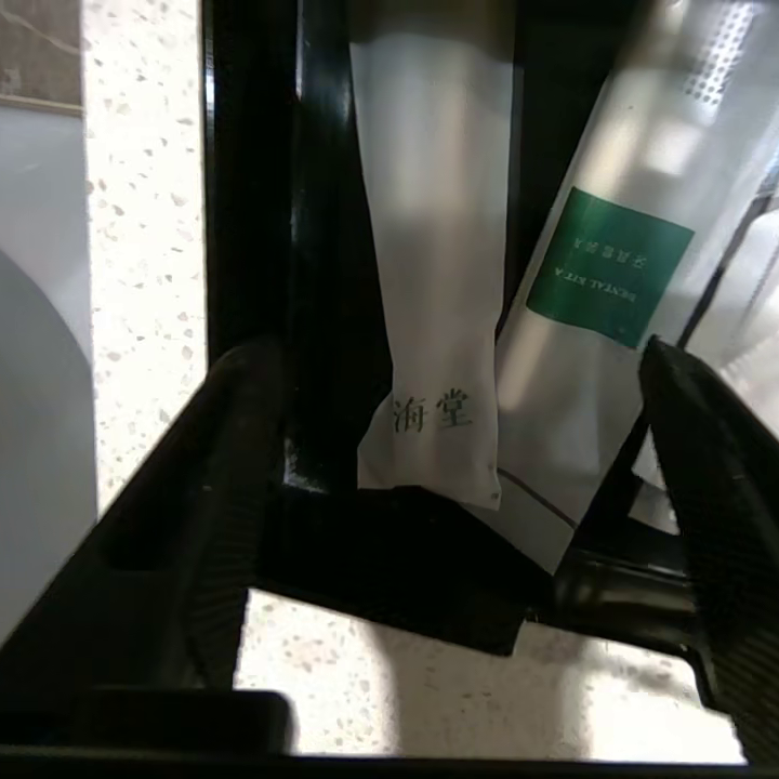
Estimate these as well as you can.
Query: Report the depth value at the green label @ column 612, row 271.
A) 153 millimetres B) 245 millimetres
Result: A
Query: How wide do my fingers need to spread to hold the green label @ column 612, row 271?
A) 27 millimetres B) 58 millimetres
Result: A
